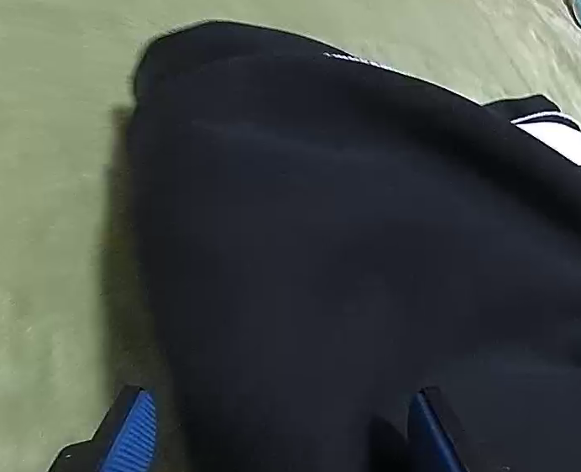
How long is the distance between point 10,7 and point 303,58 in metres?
0.17

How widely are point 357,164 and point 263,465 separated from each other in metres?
0.11

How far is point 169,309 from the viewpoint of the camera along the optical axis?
0.16 m

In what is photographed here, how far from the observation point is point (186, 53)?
0.21 metres

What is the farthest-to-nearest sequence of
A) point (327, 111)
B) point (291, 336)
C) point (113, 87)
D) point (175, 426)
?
point (113, 87) > point (327, 111) > point (175, 426) > point (291, 336)

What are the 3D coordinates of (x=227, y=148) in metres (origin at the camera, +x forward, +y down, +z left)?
(0.171, -0.029, 0.021)

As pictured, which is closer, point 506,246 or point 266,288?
point 266,288

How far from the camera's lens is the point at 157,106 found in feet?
0.64

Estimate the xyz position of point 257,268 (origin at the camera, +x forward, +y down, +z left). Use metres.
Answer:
(0.153, 0.010, 0.010)

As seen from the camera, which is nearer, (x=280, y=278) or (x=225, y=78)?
(x=280, y=278)

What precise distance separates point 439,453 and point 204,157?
4.69 inches

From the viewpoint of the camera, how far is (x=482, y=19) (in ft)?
1.88

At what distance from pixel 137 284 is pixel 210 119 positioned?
0.222ft

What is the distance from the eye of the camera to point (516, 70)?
0.54 m

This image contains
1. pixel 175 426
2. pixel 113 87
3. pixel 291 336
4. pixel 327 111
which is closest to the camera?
pixel 291 336

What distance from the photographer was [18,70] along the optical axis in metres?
0.21

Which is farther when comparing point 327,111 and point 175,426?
point 327,111

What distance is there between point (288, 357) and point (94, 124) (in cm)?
14.6

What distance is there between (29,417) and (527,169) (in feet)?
0.69

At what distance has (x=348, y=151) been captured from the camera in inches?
7.31

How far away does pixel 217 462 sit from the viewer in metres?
0.14

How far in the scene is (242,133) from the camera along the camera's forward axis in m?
0.18

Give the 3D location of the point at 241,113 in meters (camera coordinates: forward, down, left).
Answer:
(0.185, -0.045, 0.018)
